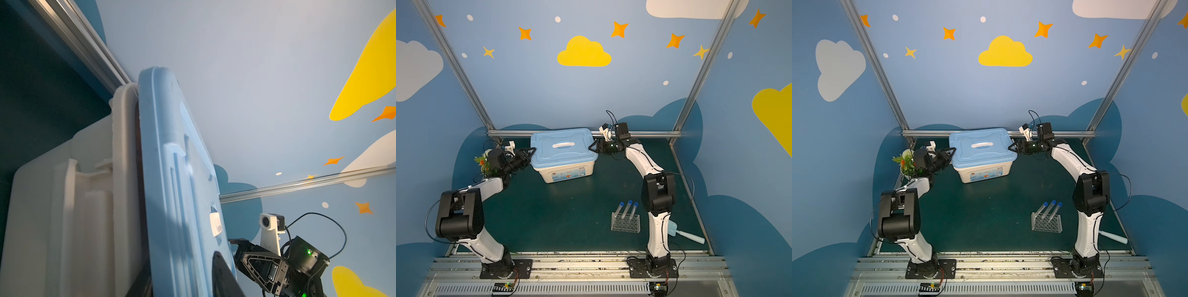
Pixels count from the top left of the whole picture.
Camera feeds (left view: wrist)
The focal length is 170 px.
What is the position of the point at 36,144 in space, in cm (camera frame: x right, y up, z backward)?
(-20.2, 0.4, -19.1)

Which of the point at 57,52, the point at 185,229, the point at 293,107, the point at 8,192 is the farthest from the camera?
the point at 293,107

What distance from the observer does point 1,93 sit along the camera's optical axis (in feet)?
0.57

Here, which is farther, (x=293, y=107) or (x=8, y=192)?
(x=293, y=107)

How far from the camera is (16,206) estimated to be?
0.14m

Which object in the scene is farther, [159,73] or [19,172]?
[19,172]

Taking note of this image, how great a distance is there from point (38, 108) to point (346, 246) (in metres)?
1.09

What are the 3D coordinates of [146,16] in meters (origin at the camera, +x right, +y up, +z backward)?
(-0.076, 0.175, -0.250)

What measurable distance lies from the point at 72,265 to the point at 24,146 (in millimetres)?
175

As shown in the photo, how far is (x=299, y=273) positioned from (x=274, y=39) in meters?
0.42

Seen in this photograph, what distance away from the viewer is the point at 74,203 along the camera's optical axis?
0.316 feet

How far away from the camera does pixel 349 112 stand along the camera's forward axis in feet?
1.58

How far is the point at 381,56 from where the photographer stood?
35.6 centimetres

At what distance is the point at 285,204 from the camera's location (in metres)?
0.86

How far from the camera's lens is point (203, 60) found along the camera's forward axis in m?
0.31

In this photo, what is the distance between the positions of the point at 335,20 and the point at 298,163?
0.52m

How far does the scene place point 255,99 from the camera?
0.40 meters

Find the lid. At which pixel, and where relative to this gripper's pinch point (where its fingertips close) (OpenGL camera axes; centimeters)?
(168, 154), offset (-0.7, 5.6, 0.5)
